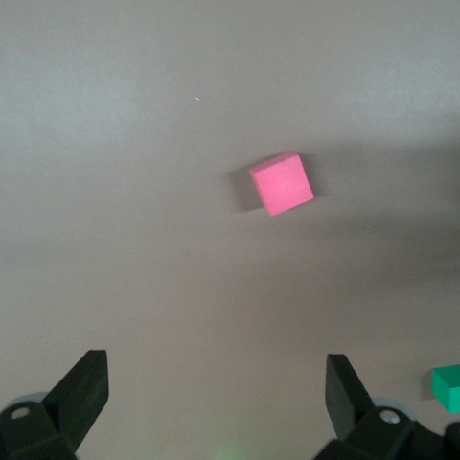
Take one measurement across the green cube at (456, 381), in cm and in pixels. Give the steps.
Real size ≈ 7.4 cm
Opposite edges: (456, 365), (456, 412)
Apparent size = 412 − 365 = 47 px
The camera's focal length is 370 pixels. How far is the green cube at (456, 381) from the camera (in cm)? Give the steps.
Depth = focal length × real size / apparent size = 370 × 7.4 / 47 = 58.3 cm
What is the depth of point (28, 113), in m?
0.476
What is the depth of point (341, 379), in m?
0.127
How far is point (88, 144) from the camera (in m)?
0.491
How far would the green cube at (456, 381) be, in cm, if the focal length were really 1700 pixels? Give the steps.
Depth = focal length × real size / apparent size = 1700 × 7.4 / 47 = 267.7 cm
